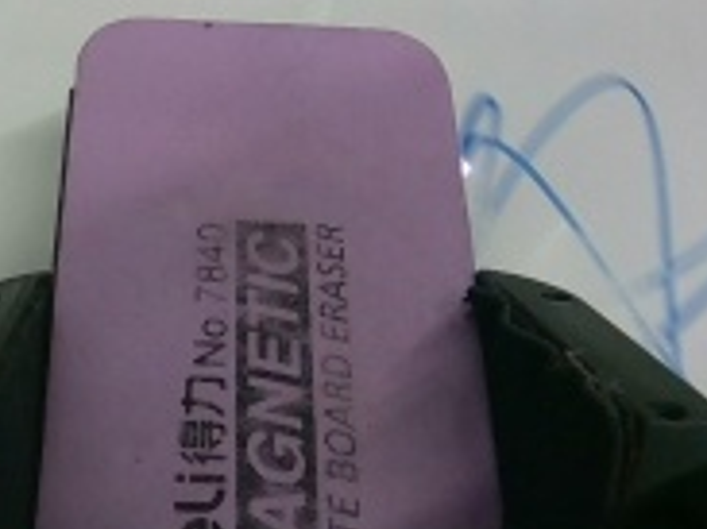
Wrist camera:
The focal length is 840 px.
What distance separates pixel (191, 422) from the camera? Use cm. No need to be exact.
8 cm.

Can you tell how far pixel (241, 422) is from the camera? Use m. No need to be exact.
0.08 m.

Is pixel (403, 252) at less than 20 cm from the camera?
Yes.

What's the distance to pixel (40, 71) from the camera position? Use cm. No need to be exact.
14 cm.

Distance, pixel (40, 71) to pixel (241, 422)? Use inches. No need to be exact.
3 in.

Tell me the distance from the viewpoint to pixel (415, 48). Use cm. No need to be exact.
11 cm.

